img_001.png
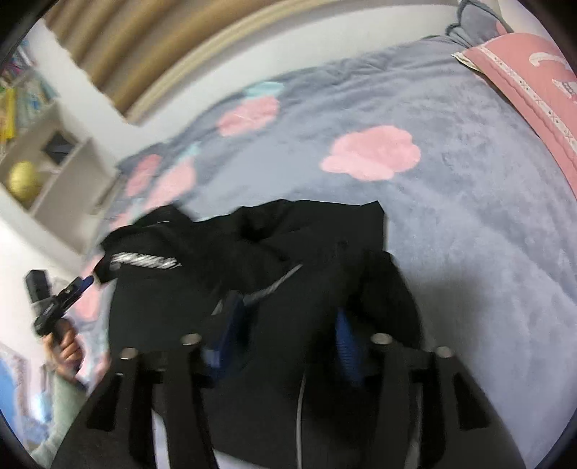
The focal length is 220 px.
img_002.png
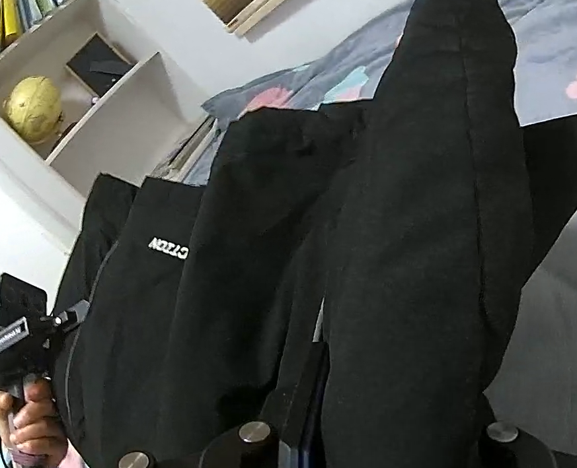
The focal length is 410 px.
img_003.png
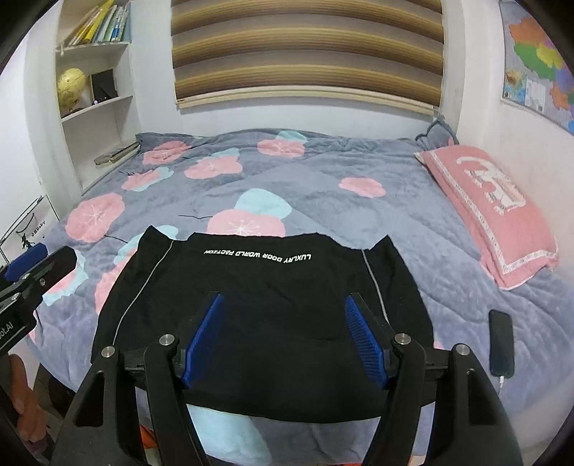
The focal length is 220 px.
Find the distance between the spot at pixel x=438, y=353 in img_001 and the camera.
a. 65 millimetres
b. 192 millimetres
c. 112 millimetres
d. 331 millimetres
a. 65 millimetres

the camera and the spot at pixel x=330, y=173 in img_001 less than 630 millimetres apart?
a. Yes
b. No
a. Yes

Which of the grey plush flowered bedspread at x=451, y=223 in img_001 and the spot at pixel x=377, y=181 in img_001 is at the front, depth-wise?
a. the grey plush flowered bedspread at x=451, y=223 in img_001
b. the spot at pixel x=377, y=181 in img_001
a. the grey plush flowered bedspread at x=451, y=223 in img_001

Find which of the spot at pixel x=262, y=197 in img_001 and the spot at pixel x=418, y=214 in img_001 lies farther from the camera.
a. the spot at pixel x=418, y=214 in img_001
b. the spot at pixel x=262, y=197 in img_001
b. the spot at pixel x=262, y=197 in img_001

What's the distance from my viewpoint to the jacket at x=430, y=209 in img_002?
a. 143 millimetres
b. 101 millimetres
b. 101 millimetres

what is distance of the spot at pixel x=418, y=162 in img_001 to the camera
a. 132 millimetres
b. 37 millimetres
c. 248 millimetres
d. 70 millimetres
c. 248 millimetres

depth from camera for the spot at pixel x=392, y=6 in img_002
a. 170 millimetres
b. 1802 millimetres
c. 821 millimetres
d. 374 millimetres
c. 821 millimetres

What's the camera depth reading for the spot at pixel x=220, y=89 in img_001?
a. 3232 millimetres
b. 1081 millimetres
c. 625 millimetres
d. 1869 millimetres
c. 625 millimetres

